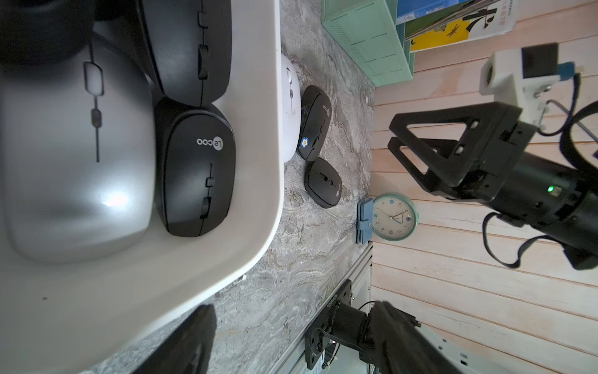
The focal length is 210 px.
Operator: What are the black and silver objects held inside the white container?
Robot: Computer mice
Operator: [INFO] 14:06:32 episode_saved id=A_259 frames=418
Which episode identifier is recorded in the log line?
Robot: A_259
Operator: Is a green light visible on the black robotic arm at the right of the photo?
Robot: Yes, it is.
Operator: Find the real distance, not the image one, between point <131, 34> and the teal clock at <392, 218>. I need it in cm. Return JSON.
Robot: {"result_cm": 59.4}
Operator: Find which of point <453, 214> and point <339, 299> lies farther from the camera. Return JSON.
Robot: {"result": "point <453, 214>"}
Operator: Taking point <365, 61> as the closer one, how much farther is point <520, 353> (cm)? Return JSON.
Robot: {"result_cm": 9.7}
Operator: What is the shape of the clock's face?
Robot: The clock's face is round.
